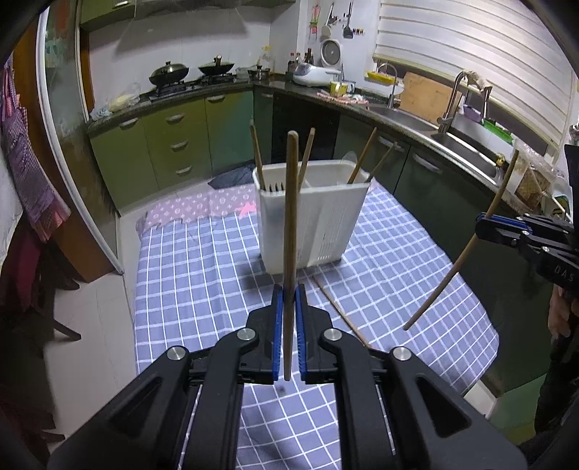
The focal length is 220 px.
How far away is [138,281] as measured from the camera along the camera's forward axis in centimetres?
31.8

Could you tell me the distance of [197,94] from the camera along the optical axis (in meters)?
1.23

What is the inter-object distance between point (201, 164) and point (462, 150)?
1.77 m

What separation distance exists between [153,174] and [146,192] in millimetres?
167

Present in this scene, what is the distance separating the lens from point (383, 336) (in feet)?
0.93

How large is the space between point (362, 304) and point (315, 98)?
3.638 feet

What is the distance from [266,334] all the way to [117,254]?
1.54m

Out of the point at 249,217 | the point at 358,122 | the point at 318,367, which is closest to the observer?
the point at 318,367

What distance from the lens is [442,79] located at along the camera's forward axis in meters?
0.83

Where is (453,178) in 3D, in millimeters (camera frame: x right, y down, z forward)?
(620, -219, 638)

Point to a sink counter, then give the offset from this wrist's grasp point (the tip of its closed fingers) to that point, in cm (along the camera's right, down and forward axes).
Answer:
[467,145], offset (97.6, -53.3, 70.4)

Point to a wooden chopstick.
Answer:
[290, 217]

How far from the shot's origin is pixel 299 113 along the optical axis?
1.20m

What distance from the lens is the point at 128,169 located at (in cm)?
126.4

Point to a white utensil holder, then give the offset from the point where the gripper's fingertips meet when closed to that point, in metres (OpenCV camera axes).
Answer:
[322, 224], offset (0.047, -0.051, 0.161)

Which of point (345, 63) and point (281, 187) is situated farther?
point (345, 63)

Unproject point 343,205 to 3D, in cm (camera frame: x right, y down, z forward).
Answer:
(7.1, -4.0, 27.4)

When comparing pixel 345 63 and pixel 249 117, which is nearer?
pixel 345 63

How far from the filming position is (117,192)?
130.9 cm

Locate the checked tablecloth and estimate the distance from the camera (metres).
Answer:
[195, 282], 0.331 metres

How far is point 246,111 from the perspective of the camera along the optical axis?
154.9 centimetres
